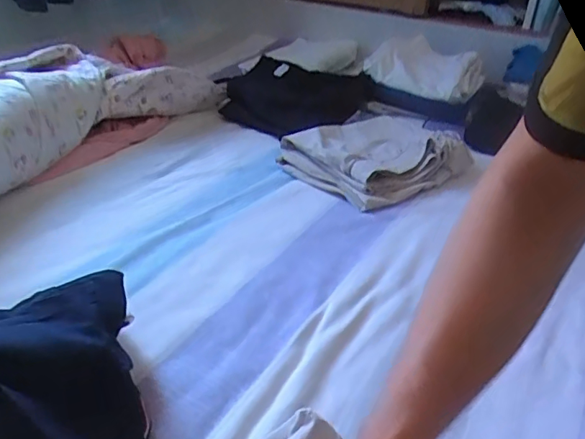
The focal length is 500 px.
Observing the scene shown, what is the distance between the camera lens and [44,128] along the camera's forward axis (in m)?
0.822

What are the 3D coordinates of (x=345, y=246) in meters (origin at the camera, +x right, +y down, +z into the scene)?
(0.076, 0.039, 0.729)

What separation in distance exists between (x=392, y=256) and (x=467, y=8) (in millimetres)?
868

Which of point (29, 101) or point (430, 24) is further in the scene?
point (430, 24)

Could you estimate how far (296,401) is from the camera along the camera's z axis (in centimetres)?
50.3

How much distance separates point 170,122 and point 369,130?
1.321 ft

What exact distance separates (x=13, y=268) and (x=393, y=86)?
0.812 meters

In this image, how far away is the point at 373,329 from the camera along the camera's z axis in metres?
0.585

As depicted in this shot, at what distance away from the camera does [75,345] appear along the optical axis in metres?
0.422

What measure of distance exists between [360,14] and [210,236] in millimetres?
895

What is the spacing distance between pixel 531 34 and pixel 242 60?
0.700 meters

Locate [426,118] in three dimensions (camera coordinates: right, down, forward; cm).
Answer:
(27.4, -20.7, 103.2)

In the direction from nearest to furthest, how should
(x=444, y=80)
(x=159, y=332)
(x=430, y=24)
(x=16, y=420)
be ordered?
(x=16, y=420), (x=159, y=332), (x=444, y=80), (x=430, y=24)

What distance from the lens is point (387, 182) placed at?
828 millimetres

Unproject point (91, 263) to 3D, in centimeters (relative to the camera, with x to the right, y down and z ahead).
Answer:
(-26.8, 5.9, 66.8)

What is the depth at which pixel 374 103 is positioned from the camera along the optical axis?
108.2cm

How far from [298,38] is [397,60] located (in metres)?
0.372

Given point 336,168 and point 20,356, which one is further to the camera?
point 336,168

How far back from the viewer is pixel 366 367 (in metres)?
0.542

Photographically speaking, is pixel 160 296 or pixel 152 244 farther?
pixel 152 244

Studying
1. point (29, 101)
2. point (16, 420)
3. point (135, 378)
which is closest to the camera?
point (16, 420)

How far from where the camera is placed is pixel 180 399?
503 millimetres

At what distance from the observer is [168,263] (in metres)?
0.679
